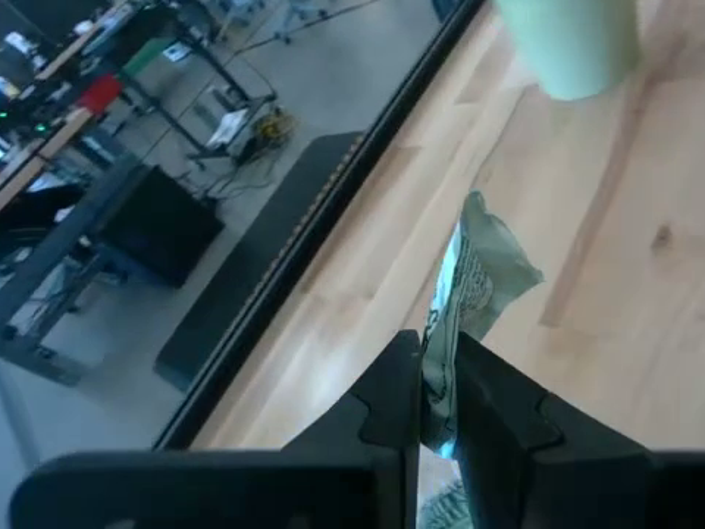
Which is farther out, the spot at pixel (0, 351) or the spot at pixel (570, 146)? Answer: The spot at pixel (0, 351).
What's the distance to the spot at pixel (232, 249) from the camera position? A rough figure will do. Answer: 2.4 m.
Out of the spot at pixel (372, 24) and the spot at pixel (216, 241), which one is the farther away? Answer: The spot at pixel (372, 24).
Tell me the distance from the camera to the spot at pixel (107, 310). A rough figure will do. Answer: 2.9 m.
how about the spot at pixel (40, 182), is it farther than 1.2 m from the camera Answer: Yes.
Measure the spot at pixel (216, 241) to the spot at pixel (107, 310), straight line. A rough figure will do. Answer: 0.9 m.
